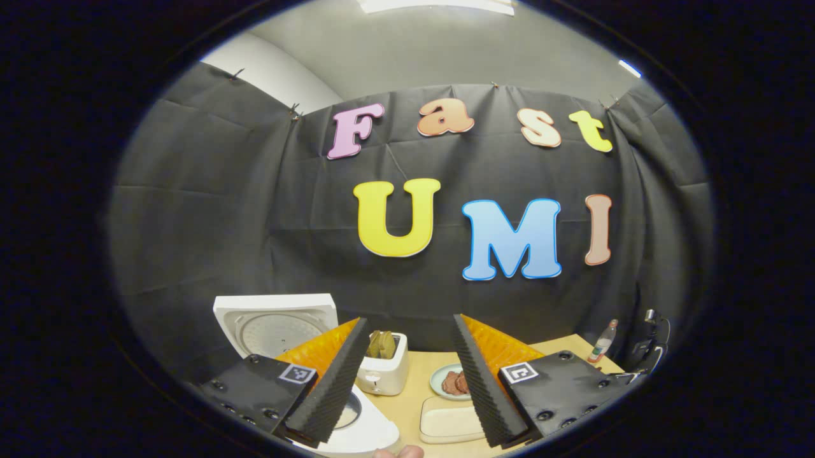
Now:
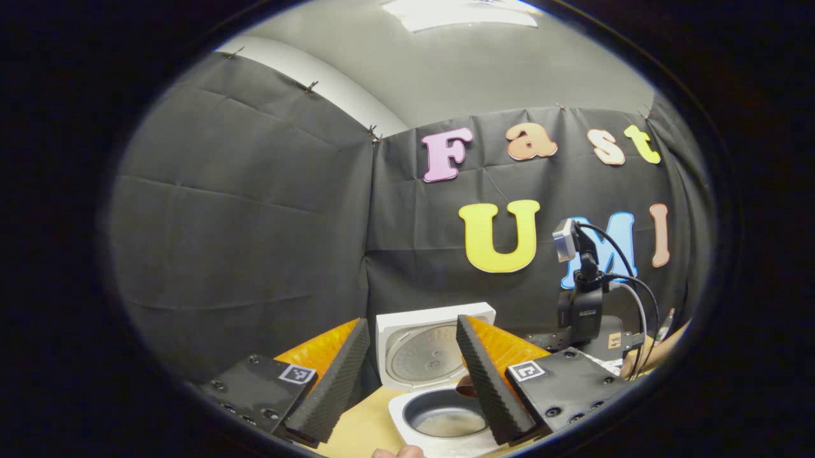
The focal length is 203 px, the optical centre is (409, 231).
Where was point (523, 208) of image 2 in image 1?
[421, 187]
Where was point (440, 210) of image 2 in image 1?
[337, 188]
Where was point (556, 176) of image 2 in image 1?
[468, 154]
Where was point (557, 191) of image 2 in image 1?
[466, 170]
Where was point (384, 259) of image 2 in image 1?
[285, 240]
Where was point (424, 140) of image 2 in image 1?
[336, 116]
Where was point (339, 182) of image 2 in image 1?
[245, 162]
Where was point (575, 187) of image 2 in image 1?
[489, 168]
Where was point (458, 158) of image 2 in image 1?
[364, 134]
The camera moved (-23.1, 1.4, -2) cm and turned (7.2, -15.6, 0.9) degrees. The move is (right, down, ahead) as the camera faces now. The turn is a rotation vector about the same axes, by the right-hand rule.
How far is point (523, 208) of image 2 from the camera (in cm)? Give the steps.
Same point in image 1: (421, 187)
Lens distortion: too large to triangulate
Estimated depth ≈ 75.0 cm
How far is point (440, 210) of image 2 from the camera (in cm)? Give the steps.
Same point in image 1: (337, 188)
Lens distortion: too large to triangulate
Estimated depth ≈ 95.7 cm
